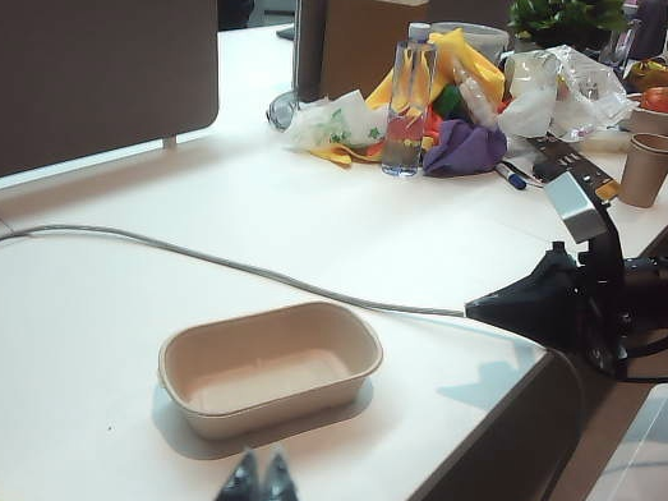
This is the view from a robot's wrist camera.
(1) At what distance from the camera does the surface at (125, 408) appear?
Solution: 496 millimeters.
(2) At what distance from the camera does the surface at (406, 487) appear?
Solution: 455 millimeters.
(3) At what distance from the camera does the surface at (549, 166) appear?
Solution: 978 millimeters.
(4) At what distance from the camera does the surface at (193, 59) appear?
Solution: 929 millimeters.
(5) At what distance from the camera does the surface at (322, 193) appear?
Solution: 891 millimeters.
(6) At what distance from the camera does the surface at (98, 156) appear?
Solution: 934 millimeters.
